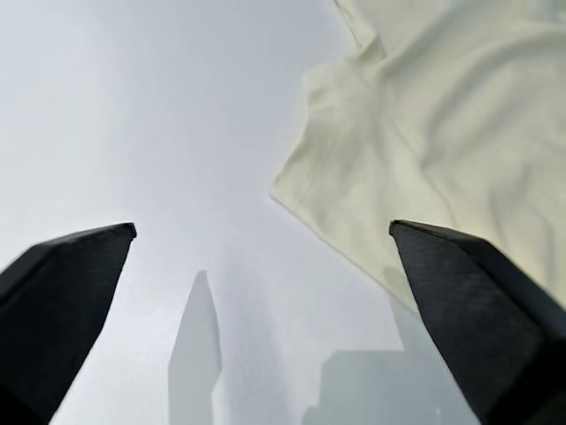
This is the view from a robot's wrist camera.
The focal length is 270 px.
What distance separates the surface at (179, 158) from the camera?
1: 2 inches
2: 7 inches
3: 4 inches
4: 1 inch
2
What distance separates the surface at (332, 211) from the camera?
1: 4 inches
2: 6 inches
2
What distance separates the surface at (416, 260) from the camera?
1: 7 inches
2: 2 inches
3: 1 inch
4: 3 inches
4
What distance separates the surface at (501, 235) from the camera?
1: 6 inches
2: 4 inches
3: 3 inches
1
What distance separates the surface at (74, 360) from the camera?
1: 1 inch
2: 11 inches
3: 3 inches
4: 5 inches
3
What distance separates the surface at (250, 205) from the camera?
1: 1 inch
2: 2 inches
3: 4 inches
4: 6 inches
4
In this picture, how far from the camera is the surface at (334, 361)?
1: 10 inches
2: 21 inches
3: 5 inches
3
